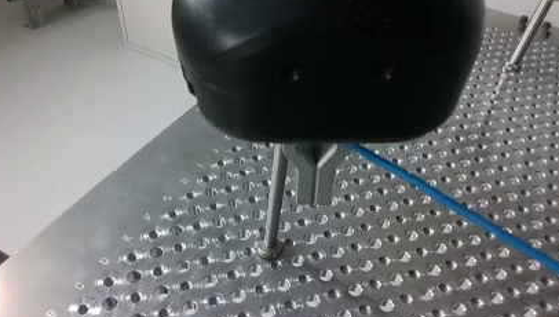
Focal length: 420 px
* **camera depth of the surface at x=135, y=186:** 30 cm
* **depth separation the surface at x=26, y=295 to the surface at x=229, y=148:** 11 cm
* **camera depth of the surface at x=361, y=228:** 30 cm
* **depth reading for the surface at x=505, y=246:** 30 cm
* **the surface at x=514, y=299 range from camera:** 27 cm
